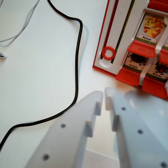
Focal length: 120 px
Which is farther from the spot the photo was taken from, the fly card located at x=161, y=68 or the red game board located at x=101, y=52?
My answer is the red game board.
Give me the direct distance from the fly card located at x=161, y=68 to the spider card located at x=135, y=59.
About 3.2 cm apart.
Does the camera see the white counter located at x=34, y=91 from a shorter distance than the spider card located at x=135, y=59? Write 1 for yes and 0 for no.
0
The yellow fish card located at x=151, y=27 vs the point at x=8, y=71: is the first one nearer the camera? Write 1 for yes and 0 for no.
1
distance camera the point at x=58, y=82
I'd say 20.3 cm.
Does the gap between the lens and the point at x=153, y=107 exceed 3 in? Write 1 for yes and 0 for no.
1
